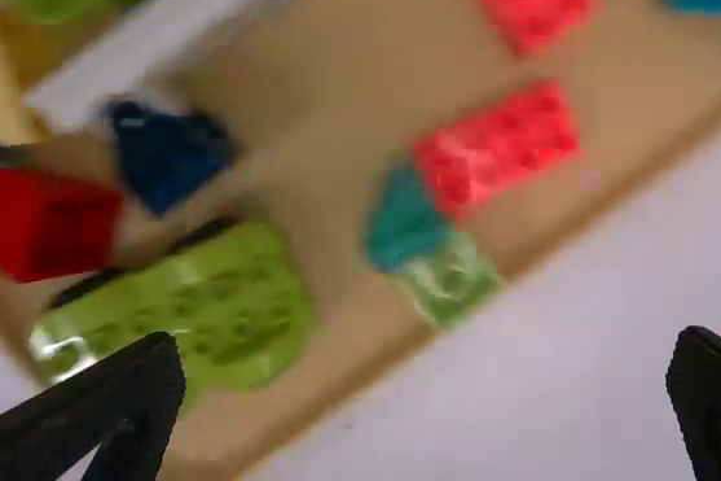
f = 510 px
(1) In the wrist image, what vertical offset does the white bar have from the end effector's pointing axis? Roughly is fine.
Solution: 5 centimeters up
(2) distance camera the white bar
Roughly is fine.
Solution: 16 centimeters
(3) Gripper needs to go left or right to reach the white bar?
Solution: Left
